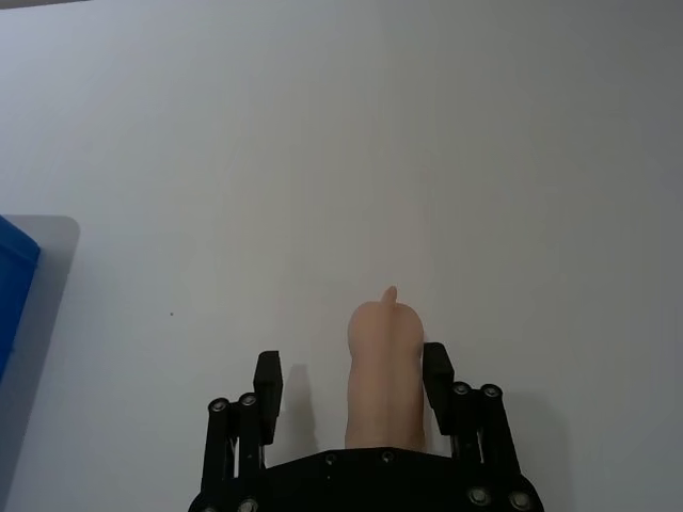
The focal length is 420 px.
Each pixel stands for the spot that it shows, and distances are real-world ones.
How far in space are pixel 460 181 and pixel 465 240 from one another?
38 mm

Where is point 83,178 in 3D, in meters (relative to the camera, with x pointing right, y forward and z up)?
(-0.158, 0.258, 0.048)

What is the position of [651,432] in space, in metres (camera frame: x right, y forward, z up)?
(0.127, 0.170, -0.072)

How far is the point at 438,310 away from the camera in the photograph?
20.2 cm

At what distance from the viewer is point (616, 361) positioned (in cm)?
18.4

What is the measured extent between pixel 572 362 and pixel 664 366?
38 mm

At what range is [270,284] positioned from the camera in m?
0.215

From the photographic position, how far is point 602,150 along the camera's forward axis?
237 mm

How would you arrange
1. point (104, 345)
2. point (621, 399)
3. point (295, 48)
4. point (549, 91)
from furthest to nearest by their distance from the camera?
point (295, 48)
point (549, 91)
point (104, 345)
point (621, 399)

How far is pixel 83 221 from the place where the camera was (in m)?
0.243

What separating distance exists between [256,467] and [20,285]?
0.177 meters

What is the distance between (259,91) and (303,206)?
10.1cm

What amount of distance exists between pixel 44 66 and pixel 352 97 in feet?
0.765

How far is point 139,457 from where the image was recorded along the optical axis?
18.2 centimetres

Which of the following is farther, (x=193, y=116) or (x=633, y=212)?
(x=193, y=116)

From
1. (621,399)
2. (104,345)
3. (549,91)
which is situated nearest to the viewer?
(621,399)

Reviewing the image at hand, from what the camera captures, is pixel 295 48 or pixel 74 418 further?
pixel 295 48

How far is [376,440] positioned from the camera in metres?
0.144

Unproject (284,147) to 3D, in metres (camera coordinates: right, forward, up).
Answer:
(-0.034, 0.257, 0.067)

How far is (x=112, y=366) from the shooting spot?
202mm

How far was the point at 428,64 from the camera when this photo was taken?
0.281 meters

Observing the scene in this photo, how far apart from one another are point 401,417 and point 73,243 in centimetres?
20.4
